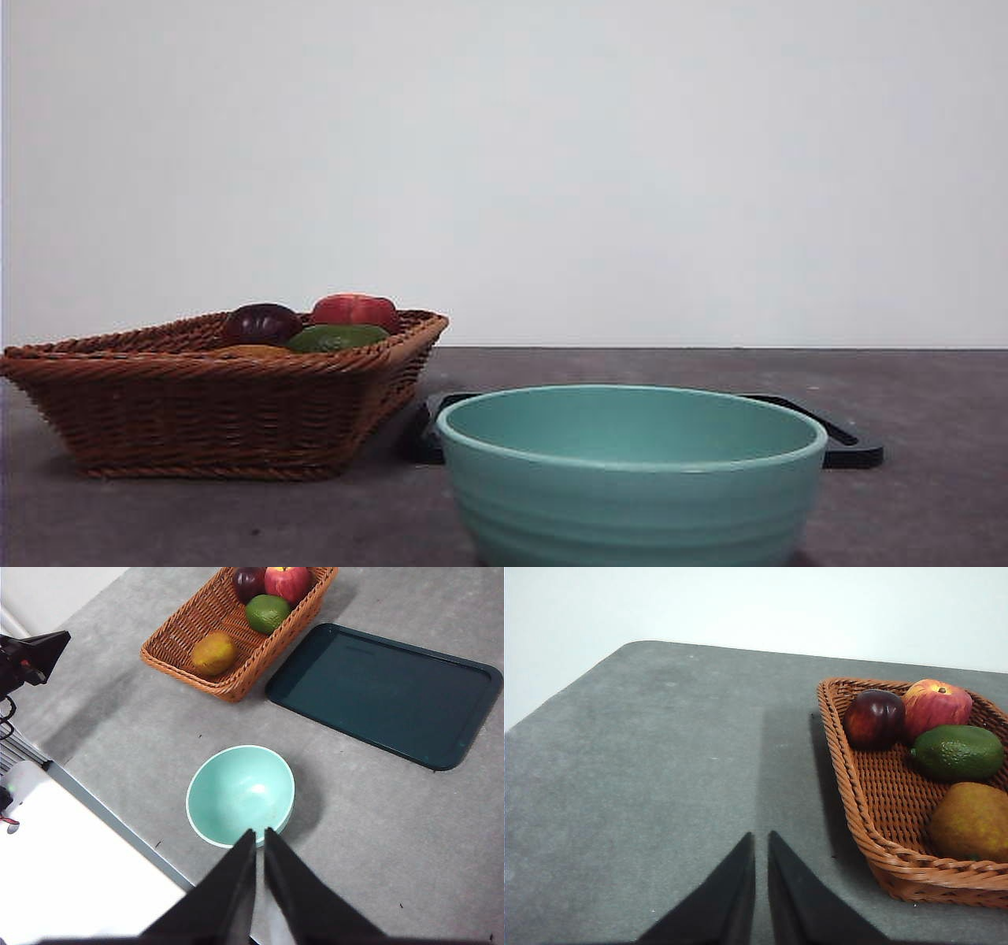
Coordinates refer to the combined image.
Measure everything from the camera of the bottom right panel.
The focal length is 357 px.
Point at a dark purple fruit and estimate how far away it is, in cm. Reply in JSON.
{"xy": [874, 718], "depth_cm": 36.2}
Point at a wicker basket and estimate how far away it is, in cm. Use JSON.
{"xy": [851, 796], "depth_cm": 24.4}
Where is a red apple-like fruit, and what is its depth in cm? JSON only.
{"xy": [937, 705], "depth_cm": 36.2}
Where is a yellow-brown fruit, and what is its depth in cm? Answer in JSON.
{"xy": [973, 821], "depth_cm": 24.2}
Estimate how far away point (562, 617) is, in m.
0.68
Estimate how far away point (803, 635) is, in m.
0.69
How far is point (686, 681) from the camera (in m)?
0.55
